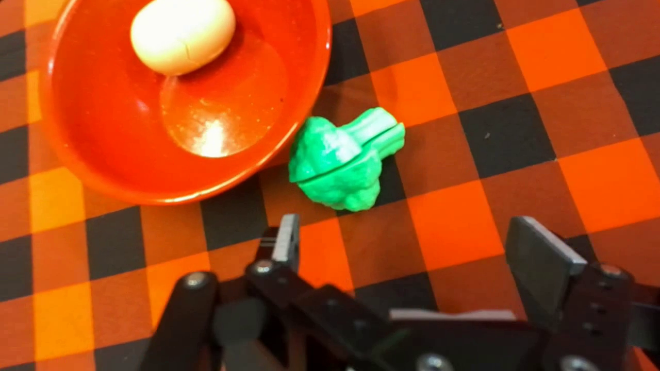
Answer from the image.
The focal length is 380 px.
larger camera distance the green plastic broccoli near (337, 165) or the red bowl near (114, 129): the red bowl
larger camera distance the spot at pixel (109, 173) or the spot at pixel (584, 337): the spot at pixel (109, 173)
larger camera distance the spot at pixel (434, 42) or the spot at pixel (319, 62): the spot at pixel (434, 42)
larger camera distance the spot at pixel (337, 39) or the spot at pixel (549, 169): the spot at pixel (337, 39)
